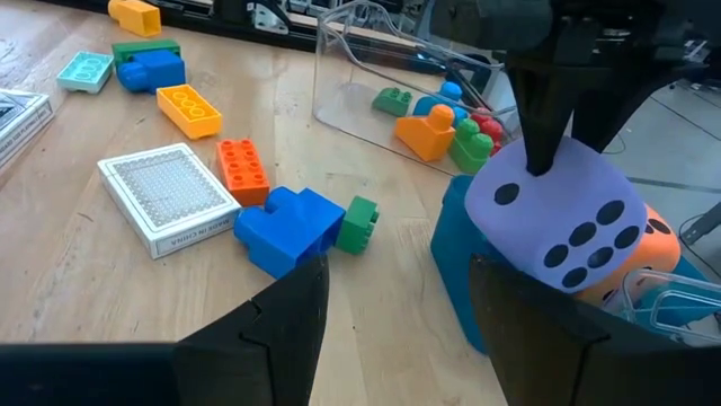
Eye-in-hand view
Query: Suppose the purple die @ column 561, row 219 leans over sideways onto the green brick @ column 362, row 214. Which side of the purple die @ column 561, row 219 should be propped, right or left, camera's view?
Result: left
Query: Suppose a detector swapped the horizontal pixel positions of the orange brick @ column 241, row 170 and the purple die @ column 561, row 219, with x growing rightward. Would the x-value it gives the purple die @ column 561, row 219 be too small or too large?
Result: too small
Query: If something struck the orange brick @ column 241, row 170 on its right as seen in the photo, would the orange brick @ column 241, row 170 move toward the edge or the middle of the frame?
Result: the edge
